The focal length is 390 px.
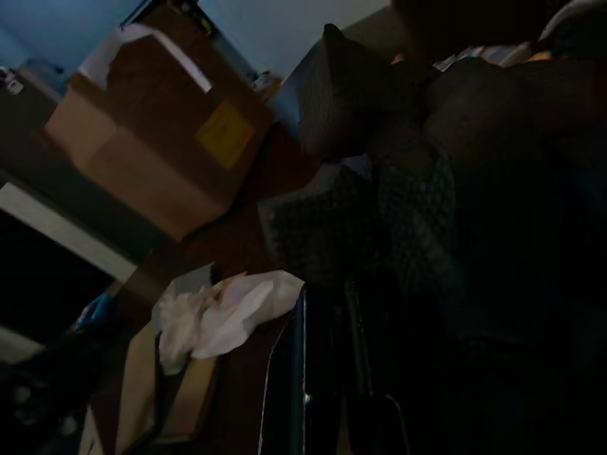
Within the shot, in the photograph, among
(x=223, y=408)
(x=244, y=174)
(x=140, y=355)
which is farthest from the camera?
(x=244, y=174)

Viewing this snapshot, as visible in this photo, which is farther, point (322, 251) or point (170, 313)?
point (170, 313)

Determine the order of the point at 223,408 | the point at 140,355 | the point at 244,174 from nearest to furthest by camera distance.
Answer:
the point at 223,408 < the point at 140,355 < the point at 244,174

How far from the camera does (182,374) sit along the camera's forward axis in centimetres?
34.3

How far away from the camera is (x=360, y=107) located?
0.067 m

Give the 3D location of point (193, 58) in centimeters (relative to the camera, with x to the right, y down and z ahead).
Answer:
(-16.1, -24.2, 56.0)

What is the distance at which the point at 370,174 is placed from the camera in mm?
78

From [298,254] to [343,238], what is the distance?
11mm

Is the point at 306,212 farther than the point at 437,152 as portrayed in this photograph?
Yes

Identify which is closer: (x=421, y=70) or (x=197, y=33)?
(x=421, y=70)

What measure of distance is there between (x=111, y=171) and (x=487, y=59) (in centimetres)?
44.9

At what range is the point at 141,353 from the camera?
42.4 cm

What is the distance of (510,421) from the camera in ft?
0.274

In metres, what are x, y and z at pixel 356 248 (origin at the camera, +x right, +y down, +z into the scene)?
(0.011, 0.005, 0.082)

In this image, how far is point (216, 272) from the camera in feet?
1.410

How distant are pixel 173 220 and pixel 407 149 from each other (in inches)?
20.98

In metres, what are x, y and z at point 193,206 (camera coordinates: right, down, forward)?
(-0.151, -0.024, 0.526)

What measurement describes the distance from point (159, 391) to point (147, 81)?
0.361m

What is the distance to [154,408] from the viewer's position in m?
0.335

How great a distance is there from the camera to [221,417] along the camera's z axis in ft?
0.917

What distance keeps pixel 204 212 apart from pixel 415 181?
1.623ft

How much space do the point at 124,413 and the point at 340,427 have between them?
37.7 cm

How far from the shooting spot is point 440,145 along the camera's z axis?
61 millimetres
